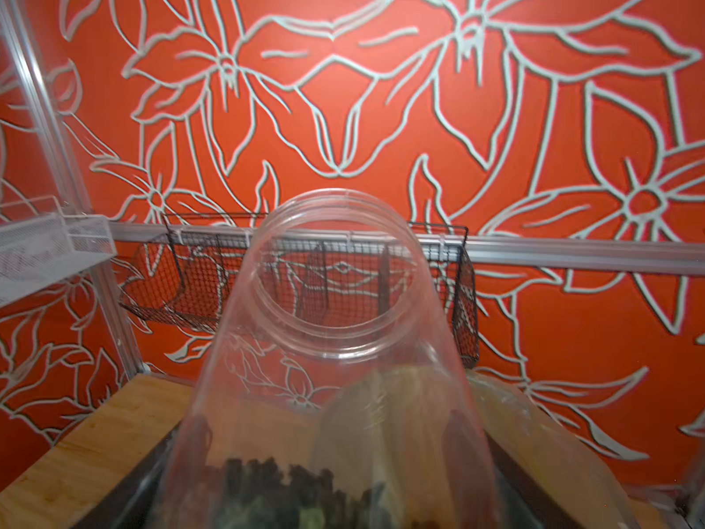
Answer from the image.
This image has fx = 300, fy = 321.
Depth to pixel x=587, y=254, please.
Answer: 44.2 cm
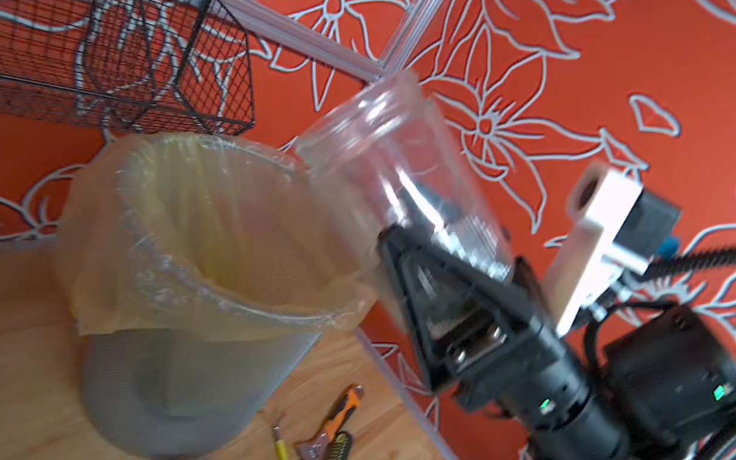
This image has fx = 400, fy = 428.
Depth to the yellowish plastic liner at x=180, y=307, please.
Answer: 33.2 cm
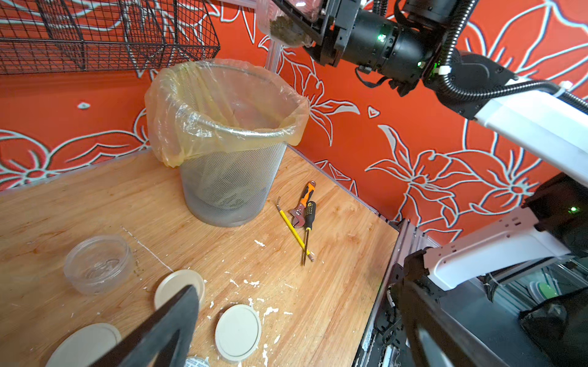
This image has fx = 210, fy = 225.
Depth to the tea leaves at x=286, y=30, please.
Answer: 28.8 cm
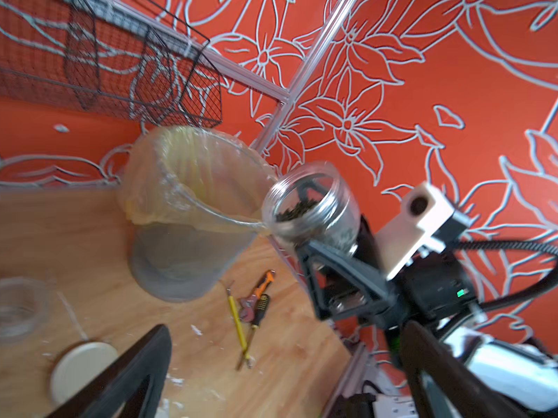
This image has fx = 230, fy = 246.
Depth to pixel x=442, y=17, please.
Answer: 58.4 cm
